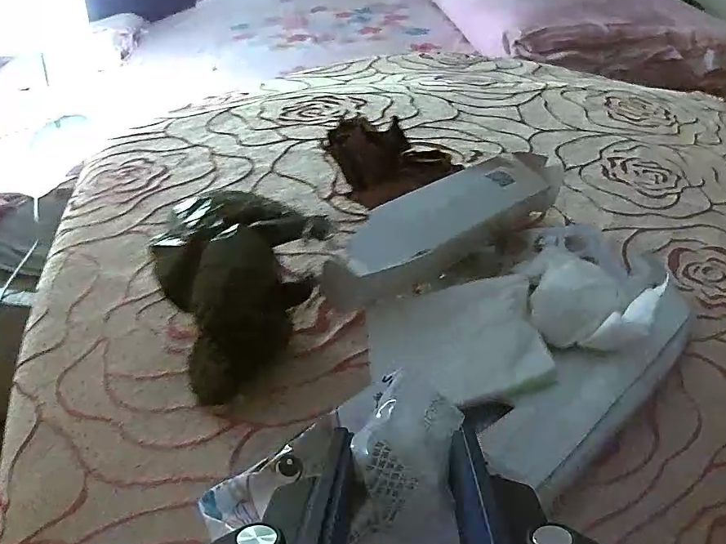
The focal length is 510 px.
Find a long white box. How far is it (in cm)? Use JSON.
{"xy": [448, 237], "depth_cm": 18.1}
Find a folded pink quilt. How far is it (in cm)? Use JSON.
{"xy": [563, 0], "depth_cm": 72.9}
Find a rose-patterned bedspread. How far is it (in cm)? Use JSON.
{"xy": [685, 171], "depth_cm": 30.0}
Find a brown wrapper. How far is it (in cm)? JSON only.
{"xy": [379, 155], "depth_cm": 22.9}
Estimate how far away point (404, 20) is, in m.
0.933
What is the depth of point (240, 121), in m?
0.312
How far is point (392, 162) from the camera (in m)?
0.232
